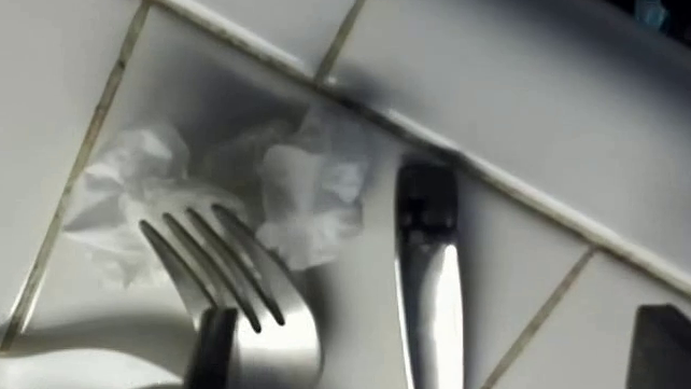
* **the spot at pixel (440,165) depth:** 0.17 meters.
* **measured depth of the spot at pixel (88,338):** 0.20 meters.
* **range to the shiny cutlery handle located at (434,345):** 0.19 meters.
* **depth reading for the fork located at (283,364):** 0.18 meters.
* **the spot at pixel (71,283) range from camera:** 0.19 meters.
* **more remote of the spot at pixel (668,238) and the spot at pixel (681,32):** The spot at pixel (681,32).
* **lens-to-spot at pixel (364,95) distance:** 0.17 meters.
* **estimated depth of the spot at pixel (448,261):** 0.18 meters.
